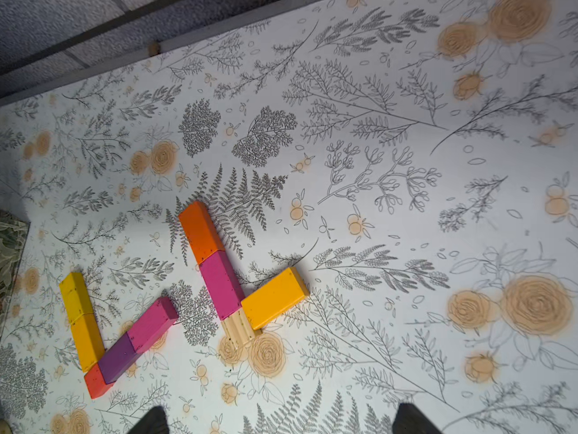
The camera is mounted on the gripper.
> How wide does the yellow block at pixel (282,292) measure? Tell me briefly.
Approximately 3.0 centimetres.
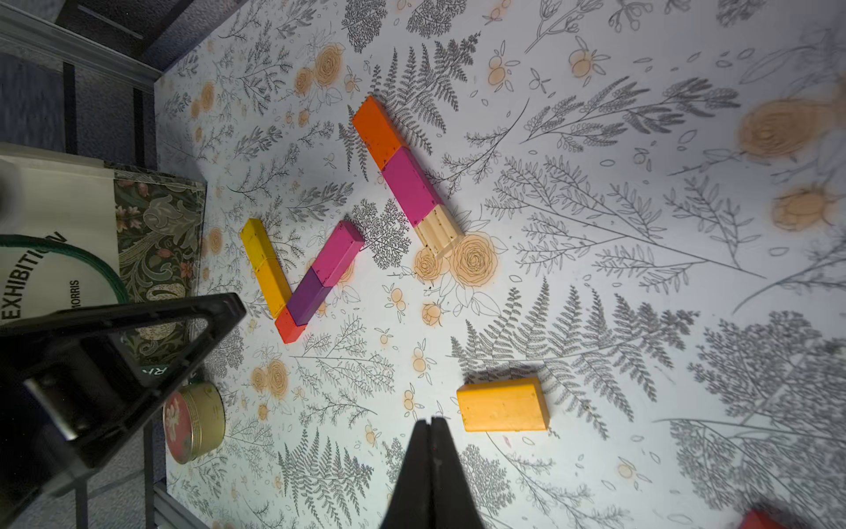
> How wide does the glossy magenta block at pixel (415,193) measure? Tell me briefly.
Approximately 3.1 centimetres.
